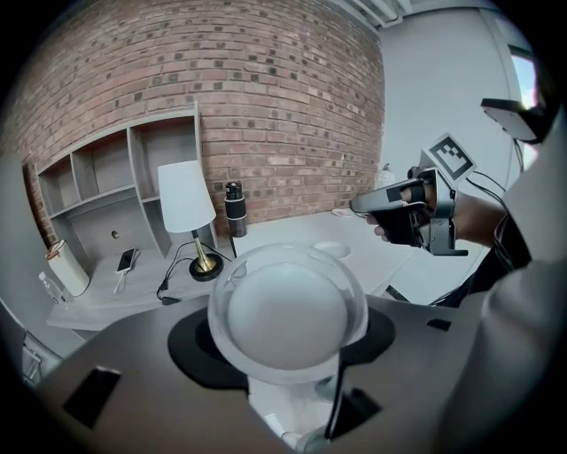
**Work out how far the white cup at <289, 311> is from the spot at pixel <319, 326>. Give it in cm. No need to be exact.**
2 cm

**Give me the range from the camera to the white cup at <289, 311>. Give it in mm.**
81 mm

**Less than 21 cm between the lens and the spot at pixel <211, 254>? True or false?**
False

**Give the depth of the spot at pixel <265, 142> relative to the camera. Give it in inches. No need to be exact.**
23 in

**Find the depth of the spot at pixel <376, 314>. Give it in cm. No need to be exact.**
6 cm

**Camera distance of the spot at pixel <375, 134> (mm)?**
863 mm

